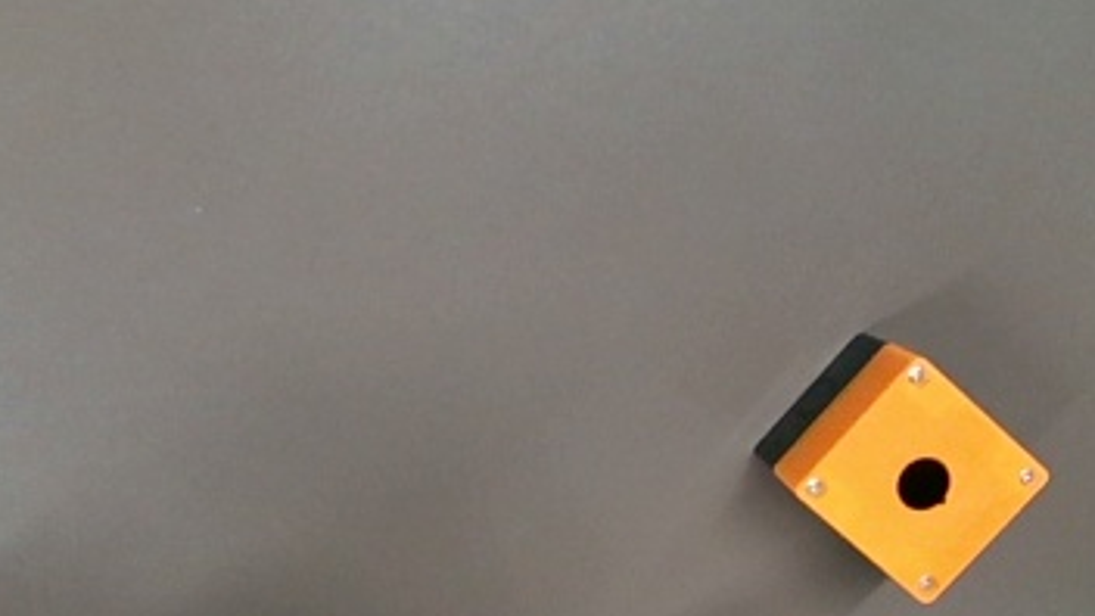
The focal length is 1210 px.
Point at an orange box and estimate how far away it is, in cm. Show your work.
Pixel: (891, 452)
Opposite edges: (816, 385), (988, 543)
Size in pixels = sqrt((988 - 816)**2 + (543 - 385)**2) = 234 px
Physical size ~ 9.4 cm
Distance = focal length * physical size / size in pixels = 1210 * 9.4 / 234 = 48.6 cm
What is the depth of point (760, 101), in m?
0.492
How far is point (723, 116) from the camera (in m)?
0.493
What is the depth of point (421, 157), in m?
0.489
